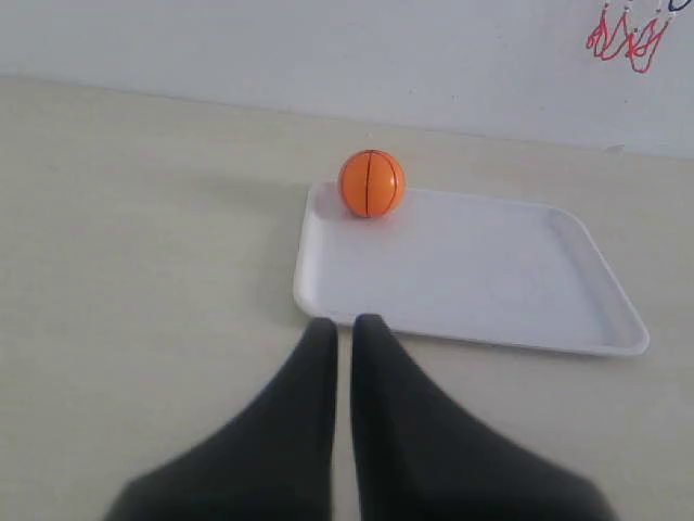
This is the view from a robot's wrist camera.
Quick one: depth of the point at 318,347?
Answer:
~3.9 inches
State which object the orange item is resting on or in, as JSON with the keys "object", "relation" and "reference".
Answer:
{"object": "orange ball", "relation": "in", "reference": "white tray"}
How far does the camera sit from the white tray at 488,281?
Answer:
~17.1 inches
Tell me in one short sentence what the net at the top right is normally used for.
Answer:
It hangs from a hoop for a ball to be thrown through.
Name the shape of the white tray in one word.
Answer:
Rectangular
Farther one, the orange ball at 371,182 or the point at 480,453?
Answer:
the orange ball at 371,182
